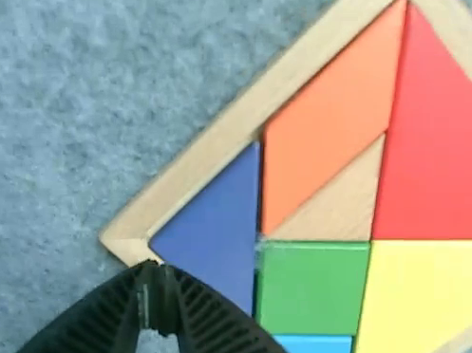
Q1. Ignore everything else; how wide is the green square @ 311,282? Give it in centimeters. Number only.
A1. 3.4

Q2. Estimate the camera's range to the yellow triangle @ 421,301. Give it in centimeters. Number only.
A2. 14.3

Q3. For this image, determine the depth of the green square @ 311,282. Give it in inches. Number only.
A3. 5.5

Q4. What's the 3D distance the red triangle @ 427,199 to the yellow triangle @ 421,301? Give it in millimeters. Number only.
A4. 37

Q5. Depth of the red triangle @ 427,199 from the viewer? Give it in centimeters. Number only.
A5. 13.0

